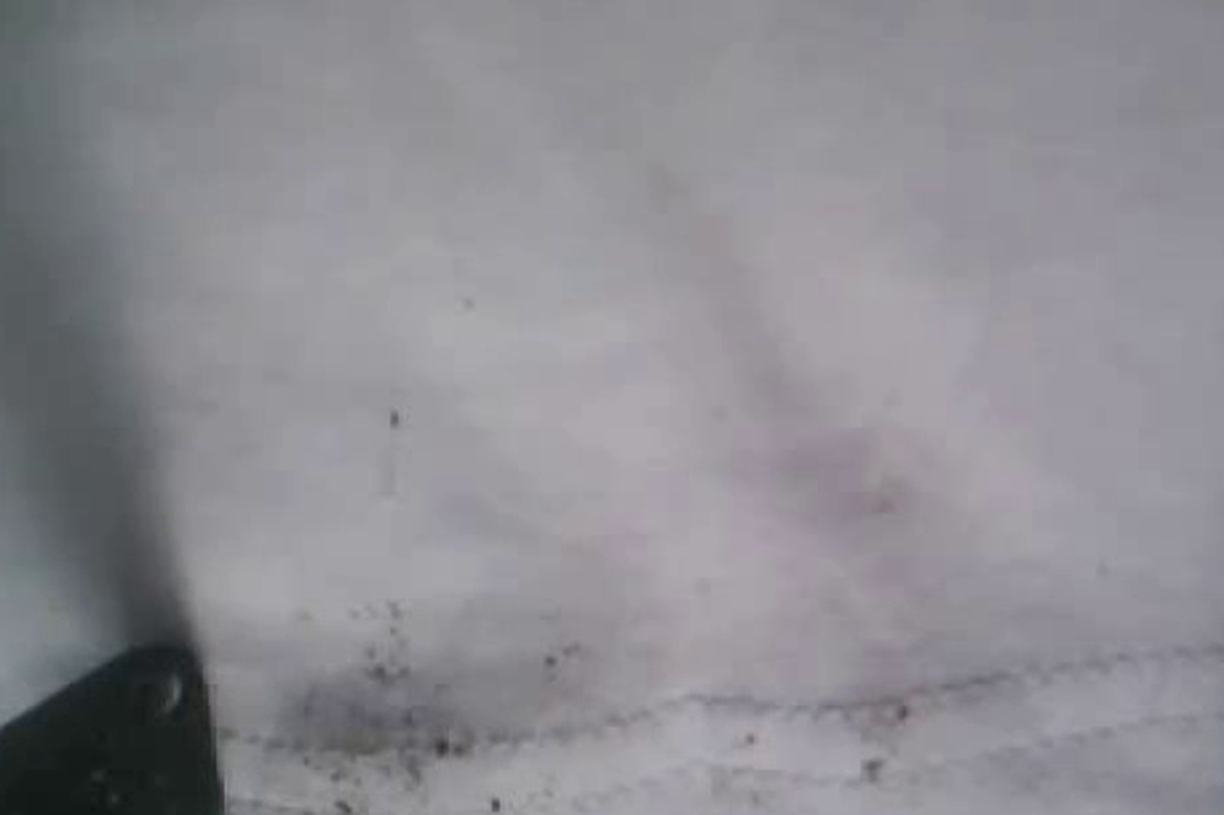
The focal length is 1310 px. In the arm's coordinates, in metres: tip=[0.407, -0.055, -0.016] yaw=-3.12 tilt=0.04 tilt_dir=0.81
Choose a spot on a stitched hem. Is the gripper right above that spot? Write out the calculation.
Stitched hem: pixel (733, 762)
Going straight down, the gripper lands at: (745, 729)
Error right in the image ≈ -0.001 m
Error up in the image ≈ -0.004 m
Image right, in the arm's axes = (cos(yaw), sin(yaw)) = (cos(-3.12), sin(-3.12)) = (-1.000, -0.022)
Image up, in the arm's axes = (-sin(yaw), cos(yaw)) = (0.022, -1.000)
Move = error right · image right + error up · image up = -0.001 · (-1.000, -0.022) + (-0.004) · (0.022, -1.000) = (0.001, 0.004) m
Target = tip + move = (0.407, -0.055) + (0.001, 0.004) = (0.408, -0.051) m
Length of the move = √(0.001² + 0.004²) = 0.004 m
Lined up (within 0.02 m)? 0.004 < 0.02, so yes
